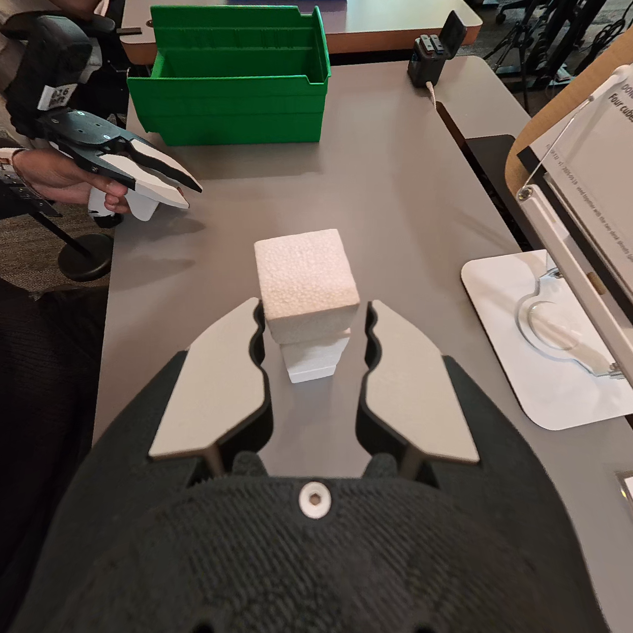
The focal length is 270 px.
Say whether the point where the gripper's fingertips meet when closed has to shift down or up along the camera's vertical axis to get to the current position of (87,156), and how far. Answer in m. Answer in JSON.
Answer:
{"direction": "up", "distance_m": 0.161}

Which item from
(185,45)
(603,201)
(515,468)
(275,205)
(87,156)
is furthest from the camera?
(185,45)

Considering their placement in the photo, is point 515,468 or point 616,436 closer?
point 515,468

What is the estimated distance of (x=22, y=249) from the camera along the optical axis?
1191 mm

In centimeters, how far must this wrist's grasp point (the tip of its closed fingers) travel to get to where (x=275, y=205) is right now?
32.0

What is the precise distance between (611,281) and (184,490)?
0.294m

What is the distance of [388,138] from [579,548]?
1.889 ft

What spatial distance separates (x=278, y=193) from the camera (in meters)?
0.423

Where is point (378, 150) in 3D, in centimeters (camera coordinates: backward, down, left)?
(-47.2, -29.5, -11.0)

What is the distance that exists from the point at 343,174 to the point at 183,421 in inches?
18.37

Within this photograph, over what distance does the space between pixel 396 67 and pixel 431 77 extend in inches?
3.78

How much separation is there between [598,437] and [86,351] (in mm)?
650

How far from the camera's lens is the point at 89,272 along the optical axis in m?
1.113

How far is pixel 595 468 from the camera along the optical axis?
0.926 ft

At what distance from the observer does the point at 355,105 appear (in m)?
0.520

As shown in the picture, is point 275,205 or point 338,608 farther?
point 275,205

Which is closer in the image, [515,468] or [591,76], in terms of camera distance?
[515,468]

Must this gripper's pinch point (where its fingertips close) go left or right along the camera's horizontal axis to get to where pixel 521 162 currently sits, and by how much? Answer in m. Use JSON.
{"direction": "right", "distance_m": 0.203}

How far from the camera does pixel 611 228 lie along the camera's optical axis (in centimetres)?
20.0

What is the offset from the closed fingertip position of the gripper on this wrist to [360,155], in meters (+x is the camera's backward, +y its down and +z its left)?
(-0.319, -0.274, -0.078)

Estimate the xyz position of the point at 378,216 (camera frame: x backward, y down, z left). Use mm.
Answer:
(-411, -154, -96)

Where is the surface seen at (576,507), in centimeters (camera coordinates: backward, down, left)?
(-26.7, 19.2, -26.2)

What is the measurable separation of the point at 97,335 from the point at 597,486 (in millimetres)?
642

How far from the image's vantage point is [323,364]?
0.797ft

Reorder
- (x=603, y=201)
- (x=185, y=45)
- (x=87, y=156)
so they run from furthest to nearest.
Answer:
(x=185, y=45) > (x=87, y=156) > (x=603, y=201)

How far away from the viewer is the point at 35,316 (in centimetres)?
33.7

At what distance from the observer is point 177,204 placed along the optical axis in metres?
0.323
